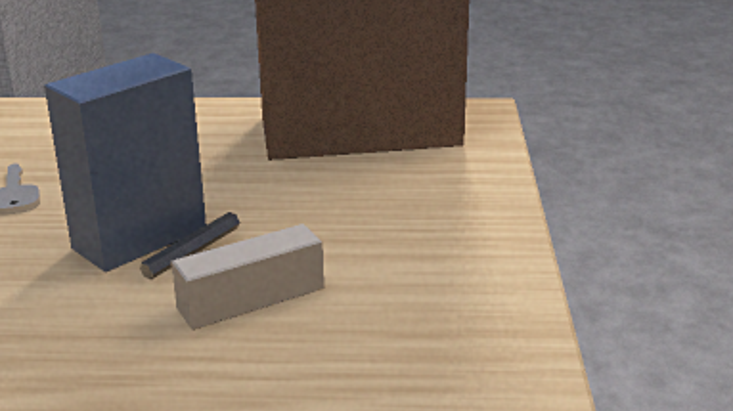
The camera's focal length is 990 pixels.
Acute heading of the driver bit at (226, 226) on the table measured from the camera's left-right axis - 54°
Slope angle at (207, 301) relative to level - 90°
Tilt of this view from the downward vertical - 62°
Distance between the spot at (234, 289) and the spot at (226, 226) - 6 centimeters
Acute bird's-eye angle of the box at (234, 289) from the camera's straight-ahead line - 60°
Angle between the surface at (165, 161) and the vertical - 0°
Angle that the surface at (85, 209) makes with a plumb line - 0°
